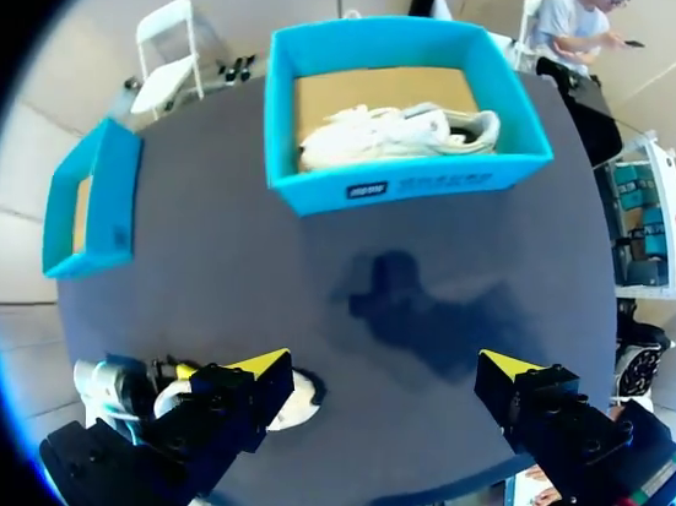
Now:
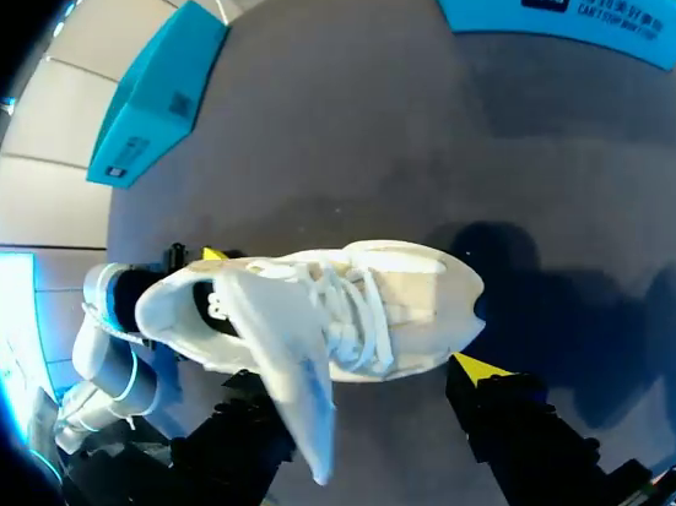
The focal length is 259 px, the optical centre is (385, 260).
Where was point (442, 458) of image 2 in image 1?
[328, 459]
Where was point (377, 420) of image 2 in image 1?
[288, 442]
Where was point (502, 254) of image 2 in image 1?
[330, 364]
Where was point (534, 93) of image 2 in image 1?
[352, 264]
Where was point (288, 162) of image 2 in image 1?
[211, 309]
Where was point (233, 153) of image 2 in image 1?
[172, 292]
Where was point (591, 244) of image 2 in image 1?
[384, 354]
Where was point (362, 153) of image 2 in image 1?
[252, 311]
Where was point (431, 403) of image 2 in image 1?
[311, 431]
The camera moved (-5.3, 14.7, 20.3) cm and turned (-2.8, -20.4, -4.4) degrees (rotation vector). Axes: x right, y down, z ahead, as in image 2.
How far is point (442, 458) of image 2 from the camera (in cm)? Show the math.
Same point in image 1: (328, 459)
Lens distortion: too large to triangulate
Depth by eye ≈ 20.0 cm
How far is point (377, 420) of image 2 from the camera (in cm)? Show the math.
Same point in image 1: (288, 442)
Lens distortion: too large to triangulate
Depth by eye ≈ 21.7 cm
